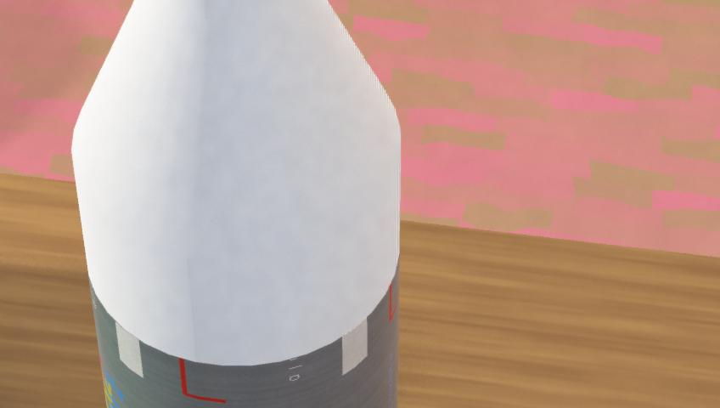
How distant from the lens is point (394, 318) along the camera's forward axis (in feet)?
1.76

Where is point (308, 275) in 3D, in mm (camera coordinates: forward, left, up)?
(489, 11, -16)

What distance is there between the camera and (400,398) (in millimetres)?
690

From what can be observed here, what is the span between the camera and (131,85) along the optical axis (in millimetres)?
475

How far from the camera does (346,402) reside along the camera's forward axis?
53.1 cm

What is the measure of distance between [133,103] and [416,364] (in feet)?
0.81

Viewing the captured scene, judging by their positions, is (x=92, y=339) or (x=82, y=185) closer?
(x=82, y=185)

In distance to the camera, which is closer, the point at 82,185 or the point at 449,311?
the point at 82,185

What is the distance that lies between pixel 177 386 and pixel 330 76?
0.291 ft

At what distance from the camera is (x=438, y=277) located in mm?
725

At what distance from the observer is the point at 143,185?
479mm

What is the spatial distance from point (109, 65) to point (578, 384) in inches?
10.12

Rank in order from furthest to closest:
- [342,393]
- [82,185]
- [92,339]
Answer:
1. [92,339]
2. [342,393]
3. [82,185]

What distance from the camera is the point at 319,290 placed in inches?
19.49

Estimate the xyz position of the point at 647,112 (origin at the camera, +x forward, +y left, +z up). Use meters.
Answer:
(1.960, -0.257, 0.082)

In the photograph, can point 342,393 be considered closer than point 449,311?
Yes

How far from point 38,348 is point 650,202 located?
1232 mm

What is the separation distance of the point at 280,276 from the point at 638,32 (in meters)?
1.58

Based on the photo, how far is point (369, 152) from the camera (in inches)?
19.26

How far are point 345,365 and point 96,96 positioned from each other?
89 mm

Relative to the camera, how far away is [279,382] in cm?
51.2

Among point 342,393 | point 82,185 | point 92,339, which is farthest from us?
point 92,339

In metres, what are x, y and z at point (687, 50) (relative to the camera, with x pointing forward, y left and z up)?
(2.016, -0.301, 0.141)
